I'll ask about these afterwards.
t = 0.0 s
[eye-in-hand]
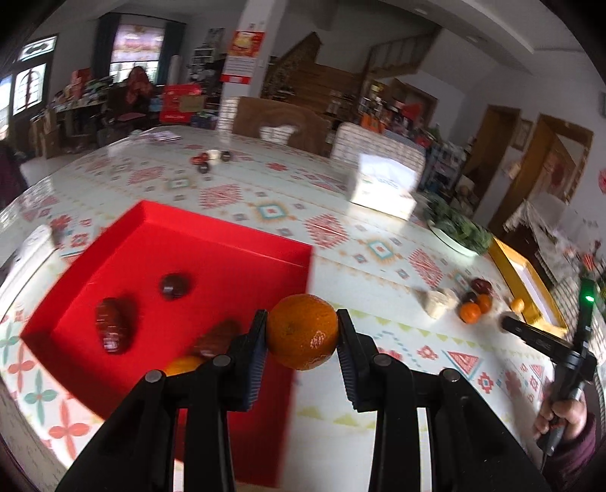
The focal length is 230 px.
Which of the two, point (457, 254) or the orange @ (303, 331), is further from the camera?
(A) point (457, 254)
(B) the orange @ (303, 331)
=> (A)
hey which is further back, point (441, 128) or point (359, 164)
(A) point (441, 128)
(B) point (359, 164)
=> (A)
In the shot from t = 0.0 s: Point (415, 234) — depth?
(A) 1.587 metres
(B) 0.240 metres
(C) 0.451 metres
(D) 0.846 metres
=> (C)
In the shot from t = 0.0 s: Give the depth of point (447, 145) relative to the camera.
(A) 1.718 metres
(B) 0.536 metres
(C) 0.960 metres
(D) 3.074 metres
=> (D)
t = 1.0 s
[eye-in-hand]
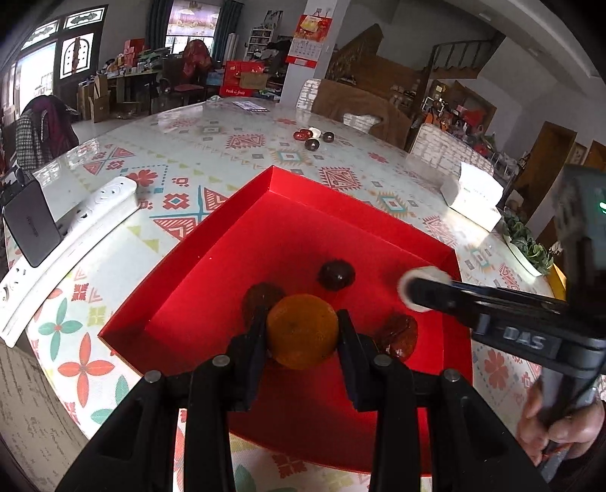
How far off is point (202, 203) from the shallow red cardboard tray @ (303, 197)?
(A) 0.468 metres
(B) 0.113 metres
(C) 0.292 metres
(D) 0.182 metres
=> (B)
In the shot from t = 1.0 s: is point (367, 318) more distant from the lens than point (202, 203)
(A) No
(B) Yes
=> (A)
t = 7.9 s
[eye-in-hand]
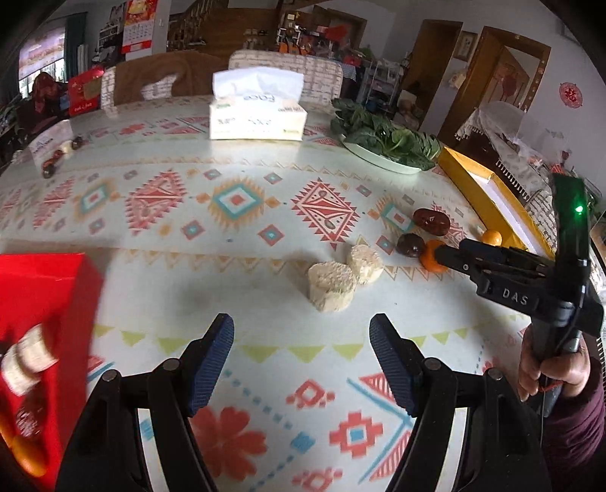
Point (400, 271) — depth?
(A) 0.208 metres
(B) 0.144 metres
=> (A)
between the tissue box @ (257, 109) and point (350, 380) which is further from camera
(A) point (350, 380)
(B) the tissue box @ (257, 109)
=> (B)
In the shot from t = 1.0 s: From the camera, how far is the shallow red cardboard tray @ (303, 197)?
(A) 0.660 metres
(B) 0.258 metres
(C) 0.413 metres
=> (B)
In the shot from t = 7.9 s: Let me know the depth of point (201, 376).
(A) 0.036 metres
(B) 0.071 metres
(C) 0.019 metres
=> (B)
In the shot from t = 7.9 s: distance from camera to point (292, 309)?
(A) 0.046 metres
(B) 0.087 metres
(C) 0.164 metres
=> (C)
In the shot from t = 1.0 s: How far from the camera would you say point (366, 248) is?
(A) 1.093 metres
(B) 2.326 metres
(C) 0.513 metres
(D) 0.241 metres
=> (D)
